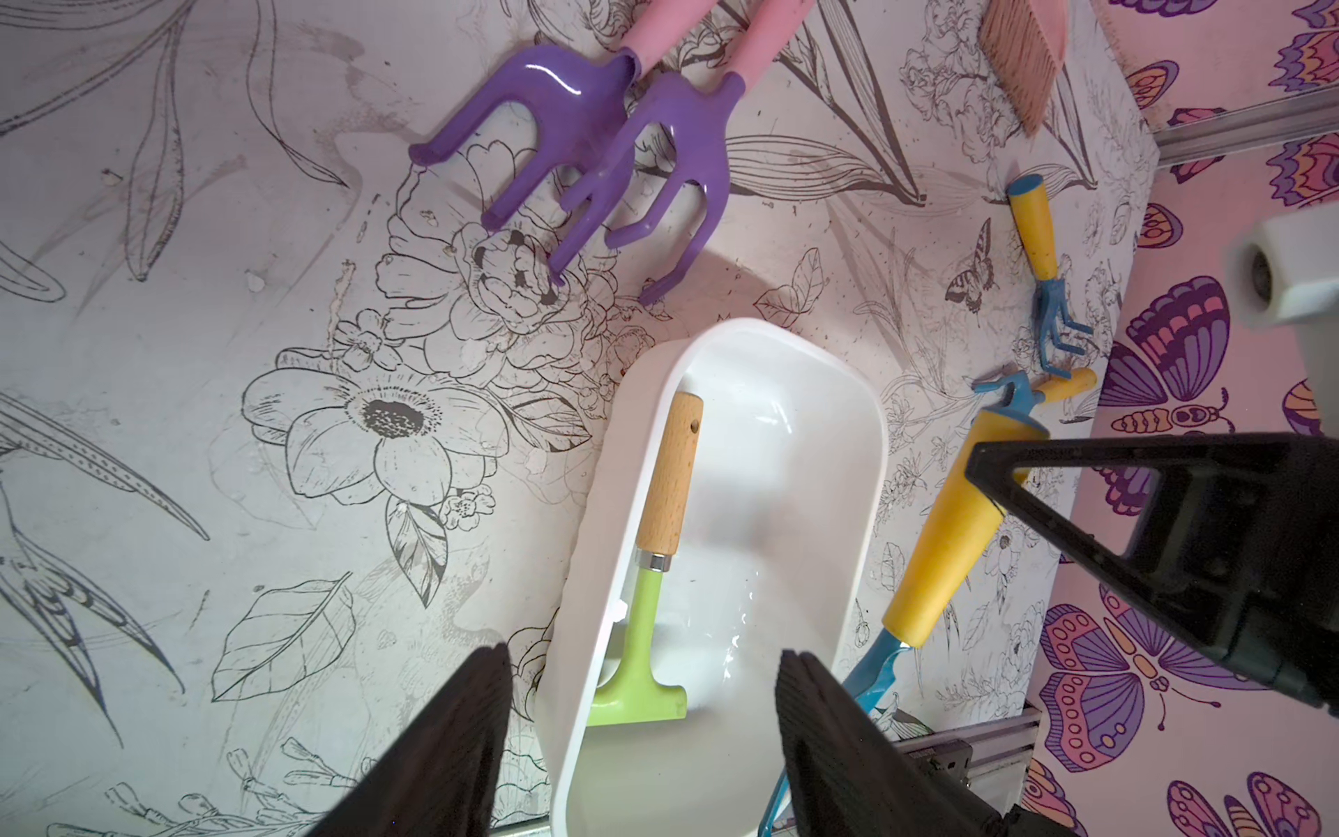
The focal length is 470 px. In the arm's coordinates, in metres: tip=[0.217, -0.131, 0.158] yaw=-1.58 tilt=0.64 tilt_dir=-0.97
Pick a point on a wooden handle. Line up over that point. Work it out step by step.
Wooden handle: at (670, 482)
Spot straight below the gripper: (481, 491)
Error right in the image ≈ 0.087 m
Error up in the image ≈ -0.002 m
Image right, in the arm's axes = (cos(yaw), sin(yaw)) = (cos(-1.58), sin(-1.58)) = (-0.009, -1.000)
Image up, in the arm's axes = (-sin(yaw), cos(yaw)) = (1.000, -0.009)
Move = error right × image right + error up × image up = 0.087 × (-0.009, -1.000) + (-0.002) × (1.000, -0.009) = (-0.003, -0.087) m
Goal = tip + move = (0.217, -0.131) + (-0.003, -0.087) = (0.214, -0.218) m
Distance to move = √((-0.003)² + (-0.087)²) = 0.087 m
Already lined up (within 0.02 m)? 0.087 ≥ 0.02, so no
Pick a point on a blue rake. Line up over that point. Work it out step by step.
Blue rake: at (950, 530)
Spot straight below the gripper: (481, 491)
Error right in the image ≈ 0.144 m
Error up in the image ≈ -0.004 m
Image right, in the arm's axes = (cos(yaw), sin(yaw)) = (cos(-1.58), sin(-1.58)) = (-0.009, -1.000)
Image up, in the arm's axes = (-sin(yaw), cos(yaw)) = (1.000, -0.009)
Move = error right × image right + error up × image up = 0.144 × (-0.009, -1.000) + (-0.004) × (1.000, -0.009) = (-0.005, -0.144) m
Goal = tip + move = (0.217, -0.131) + (-0.005, -0.144) = (0.212, -0.275) m
Distance to move = √((-0.005)² + (-0.144)²) = 0.144 m
Already lined up (within 0.02 m)? 0.144 ≥ 0.02, so no
